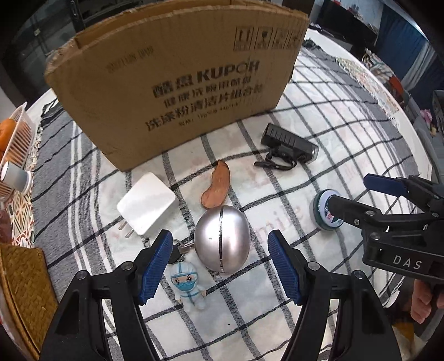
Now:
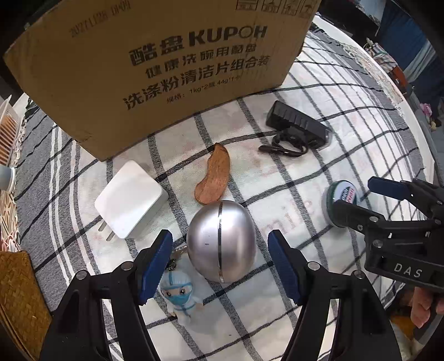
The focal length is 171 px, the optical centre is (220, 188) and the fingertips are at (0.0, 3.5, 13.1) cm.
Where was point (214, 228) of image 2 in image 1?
[216, 228]
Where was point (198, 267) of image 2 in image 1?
[203, 260]
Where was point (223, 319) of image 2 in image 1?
[223, 308]
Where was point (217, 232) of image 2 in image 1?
[218, 232]
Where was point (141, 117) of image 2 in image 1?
[158, 136]
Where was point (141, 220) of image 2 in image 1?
[157, 221]
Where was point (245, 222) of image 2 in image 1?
[242, 224]
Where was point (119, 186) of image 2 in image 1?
[138, 193]
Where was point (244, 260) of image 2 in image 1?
[241, 255]
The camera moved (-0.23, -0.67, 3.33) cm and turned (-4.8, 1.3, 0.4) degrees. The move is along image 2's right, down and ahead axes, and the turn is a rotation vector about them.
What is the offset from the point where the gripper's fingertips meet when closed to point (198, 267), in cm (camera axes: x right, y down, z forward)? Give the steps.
Match in image 1: (203, 260)
Lens distortion: too large to triangulate
Depth: about 11.3 cm
Right of the camera: about -1.6 cm
Down from the camera: about 5.7 cm
From the fingertips = (right, down, depth) - fingertips = (-1.6, 5.7, 11.3) - (0.0, 3.5, 13.1) = (-1.6, 2.2, -1.8) cm
Between the fingers? maybe
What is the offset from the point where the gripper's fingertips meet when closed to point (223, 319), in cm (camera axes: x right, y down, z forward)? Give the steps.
Match in image 1: (223, 308)
Lens distortion: too large to triangulate
Depth: about 12.1 cm
Right of the camera: about 0.3 cm
Down from the camera: about 11.7 cm
From the fingertips = (right, down, depth) - fingertips = (0.3, 11.7, 12.1) - (0.0, 3.5, 13.1) = (0.3, 8.2, -1.0) cm
Between the fingers? no
